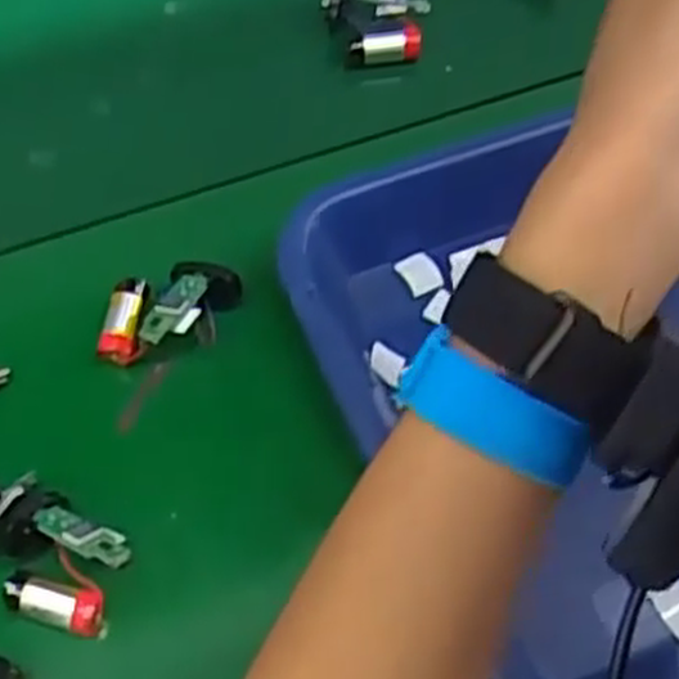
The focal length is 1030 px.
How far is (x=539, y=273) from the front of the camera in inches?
10.26

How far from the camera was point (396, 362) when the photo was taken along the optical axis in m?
0.440

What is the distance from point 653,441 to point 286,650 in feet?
0.359

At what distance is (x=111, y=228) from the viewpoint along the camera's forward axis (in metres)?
0.474

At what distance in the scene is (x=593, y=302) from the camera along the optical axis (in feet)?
0.851

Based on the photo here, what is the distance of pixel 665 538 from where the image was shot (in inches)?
9.71

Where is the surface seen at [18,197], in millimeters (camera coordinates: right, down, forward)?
(-163, -72, 514)

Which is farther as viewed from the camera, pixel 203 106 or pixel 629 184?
pixel 203 106

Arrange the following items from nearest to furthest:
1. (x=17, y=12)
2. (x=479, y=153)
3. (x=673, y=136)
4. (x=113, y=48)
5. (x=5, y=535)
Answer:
(x=673, y=136)
(x=5, y=535)
(x=479, y=153)
(x=113, y=48)
(x=17, y=12)

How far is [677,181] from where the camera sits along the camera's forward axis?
0.860 ft

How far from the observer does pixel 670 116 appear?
255 millimetres

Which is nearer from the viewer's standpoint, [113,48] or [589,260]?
[589,260]

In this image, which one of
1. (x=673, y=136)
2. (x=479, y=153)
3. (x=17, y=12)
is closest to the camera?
(x=673, y=136)

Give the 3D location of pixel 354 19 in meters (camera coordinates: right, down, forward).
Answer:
(0.007, -0.164, 0.531)

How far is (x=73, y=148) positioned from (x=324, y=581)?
1.055ft

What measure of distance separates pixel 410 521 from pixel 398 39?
0.329 meters

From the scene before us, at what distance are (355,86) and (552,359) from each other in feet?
1.042

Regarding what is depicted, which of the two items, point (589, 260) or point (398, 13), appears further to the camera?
point (398, 13)

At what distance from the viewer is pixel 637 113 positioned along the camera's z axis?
10.09 inches

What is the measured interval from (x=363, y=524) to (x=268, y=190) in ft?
0.823

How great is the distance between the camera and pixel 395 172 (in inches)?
17.87

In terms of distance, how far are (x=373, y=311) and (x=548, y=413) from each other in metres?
0.195

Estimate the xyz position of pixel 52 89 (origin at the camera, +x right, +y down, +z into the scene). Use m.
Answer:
(-0.144, -0.126, 0.509)
